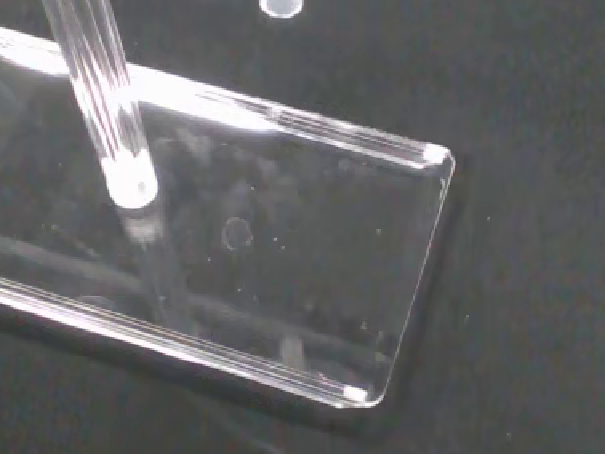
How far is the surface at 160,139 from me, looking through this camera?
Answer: Roughly 13.4 in
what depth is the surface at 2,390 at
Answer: Roughly 11.8 in
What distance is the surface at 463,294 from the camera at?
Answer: Roughly 12.4 in
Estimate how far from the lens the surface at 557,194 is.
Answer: Roughly 13.1 in
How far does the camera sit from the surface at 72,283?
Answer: Roughly 12.4 in
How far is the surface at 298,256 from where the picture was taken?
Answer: Roughly 12.6 in
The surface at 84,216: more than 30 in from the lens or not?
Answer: Nope
